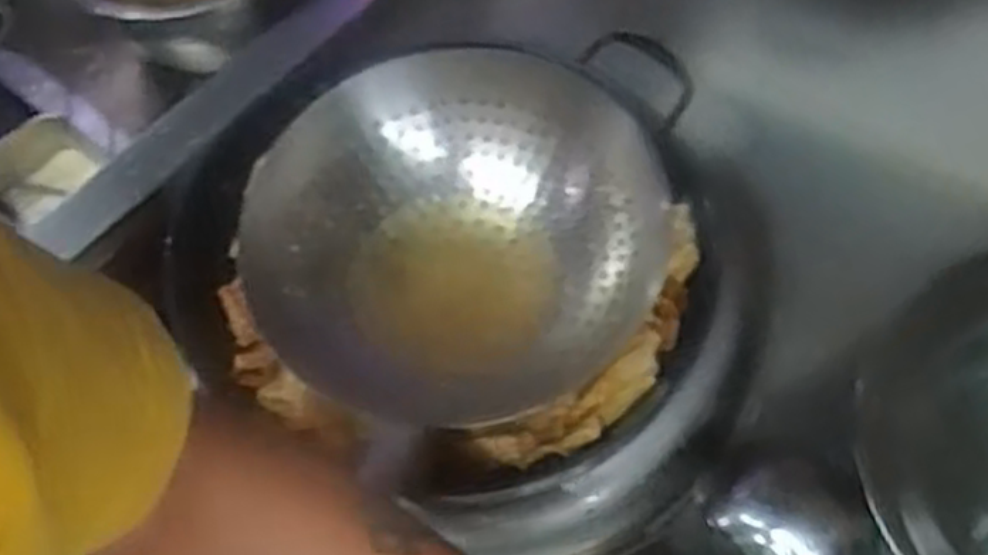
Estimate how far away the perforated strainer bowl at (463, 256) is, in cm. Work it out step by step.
Edge pixels: (235, 233), (671, 233)
True size ≈ 33.1 cm
Apparent size = 671 − 235 = 436 px
Focal length ≈ 1100 px
Depth = focal length × true size / apparent size = 1100 × 33.1 / 436 = 83.5 cm
